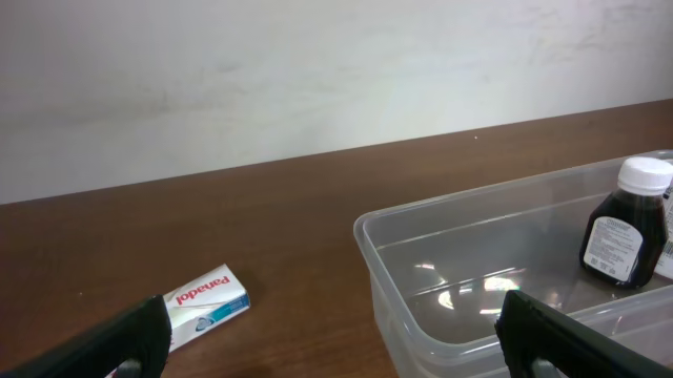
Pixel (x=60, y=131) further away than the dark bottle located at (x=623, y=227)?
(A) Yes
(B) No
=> (A) Yes
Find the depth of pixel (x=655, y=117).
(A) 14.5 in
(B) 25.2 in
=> (B) 25.2 in
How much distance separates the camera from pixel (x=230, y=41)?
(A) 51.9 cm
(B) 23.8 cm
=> (A) 51.9 cm
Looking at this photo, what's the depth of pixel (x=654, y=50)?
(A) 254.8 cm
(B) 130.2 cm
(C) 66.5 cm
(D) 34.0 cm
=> (C) 66.5 cm
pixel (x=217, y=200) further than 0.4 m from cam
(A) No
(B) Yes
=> (B) Yes
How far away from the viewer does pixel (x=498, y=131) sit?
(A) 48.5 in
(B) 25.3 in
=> (B) 25.3 in
